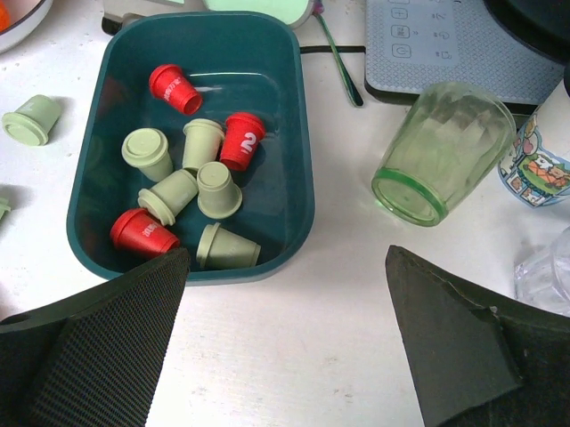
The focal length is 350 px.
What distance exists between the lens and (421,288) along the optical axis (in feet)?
0.366

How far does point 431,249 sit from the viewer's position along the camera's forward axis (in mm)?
290

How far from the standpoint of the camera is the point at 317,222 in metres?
0.298

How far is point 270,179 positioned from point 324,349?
0.484ft

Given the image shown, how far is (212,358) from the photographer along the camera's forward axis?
0.253 metres

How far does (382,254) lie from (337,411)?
0.398 feet

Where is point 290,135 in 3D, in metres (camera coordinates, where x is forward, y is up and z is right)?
(0.304, 0.070, 0.003)

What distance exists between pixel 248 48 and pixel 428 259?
0.832 ft

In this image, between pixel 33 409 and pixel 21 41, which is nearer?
pixel 33 409

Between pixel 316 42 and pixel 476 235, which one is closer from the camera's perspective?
pixel 476 235

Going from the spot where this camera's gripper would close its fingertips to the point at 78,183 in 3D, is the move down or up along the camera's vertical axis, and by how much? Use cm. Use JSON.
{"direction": "up", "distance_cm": 4.0}

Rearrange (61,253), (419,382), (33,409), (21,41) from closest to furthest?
(33,409) → (419,382) → (61,253) → (21,41)

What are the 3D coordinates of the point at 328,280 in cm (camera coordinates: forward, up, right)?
(27.7, -5.1, 3.2)

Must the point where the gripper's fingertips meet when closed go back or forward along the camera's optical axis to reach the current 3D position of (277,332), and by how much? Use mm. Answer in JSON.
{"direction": "forward", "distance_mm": 112}

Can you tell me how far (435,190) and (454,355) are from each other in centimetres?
17.9

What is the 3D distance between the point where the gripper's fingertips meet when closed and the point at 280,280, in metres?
0.132

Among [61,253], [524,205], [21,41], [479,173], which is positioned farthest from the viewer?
[21,41]

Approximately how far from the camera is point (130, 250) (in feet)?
0.855

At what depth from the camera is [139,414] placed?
10.3 centimetres

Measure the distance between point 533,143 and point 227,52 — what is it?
279 mm

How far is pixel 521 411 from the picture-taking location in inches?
2.70

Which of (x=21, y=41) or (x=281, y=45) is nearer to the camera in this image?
(x=281, y=45)

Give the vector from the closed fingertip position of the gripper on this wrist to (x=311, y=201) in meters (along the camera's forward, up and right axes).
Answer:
(0.084, 0.027, 0.021)

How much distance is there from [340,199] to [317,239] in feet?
0.142

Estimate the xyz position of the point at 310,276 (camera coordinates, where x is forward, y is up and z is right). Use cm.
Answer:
(27.9, -4.8, 1.8)

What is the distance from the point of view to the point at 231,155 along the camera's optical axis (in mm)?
294

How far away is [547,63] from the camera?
1.028 ft
